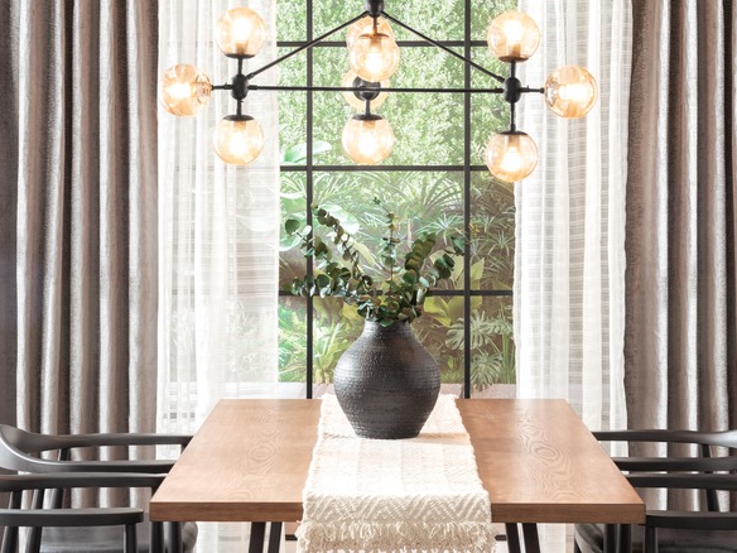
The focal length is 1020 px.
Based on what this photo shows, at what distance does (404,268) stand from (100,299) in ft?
4.57

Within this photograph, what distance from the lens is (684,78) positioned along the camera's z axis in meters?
3.31

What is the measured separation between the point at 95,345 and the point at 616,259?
1.76m

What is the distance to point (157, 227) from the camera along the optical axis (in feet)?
11.3

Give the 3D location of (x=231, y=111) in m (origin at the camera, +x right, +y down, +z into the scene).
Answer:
(-0.45, -0.54, 3.39)

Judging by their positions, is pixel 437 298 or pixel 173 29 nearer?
pixel 173 29

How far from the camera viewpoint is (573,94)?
6.94ft

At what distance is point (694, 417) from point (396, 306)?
1414mm

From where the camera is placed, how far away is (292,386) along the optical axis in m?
6.25

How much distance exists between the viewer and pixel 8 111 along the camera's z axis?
341 cm

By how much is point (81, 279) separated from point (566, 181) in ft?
5.33

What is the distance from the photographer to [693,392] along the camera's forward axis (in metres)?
3.34

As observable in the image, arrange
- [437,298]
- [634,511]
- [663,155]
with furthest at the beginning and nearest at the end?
[437,298], [663,155], [634,511]

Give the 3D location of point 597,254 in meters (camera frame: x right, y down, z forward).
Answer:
(0.76, -0.07, 3.35)

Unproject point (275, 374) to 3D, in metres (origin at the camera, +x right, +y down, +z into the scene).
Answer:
(-0.31, 0.33, 3.44)

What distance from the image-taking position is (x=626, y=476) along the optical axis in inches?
92.5

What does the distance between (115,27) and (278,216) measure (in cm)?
81

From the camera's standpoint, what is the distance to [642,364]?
11.1ft

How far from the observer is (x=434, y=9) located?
656 centimetres

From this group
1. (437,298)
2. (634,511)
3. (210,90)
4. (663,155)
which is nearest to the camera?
(634,511)

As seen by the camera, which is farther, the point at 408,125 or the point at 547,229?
the point at 408,125

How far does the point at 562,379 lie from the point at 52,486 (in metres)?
1.74

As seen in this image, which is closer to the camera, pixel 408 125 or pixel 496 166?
pixel 496 166
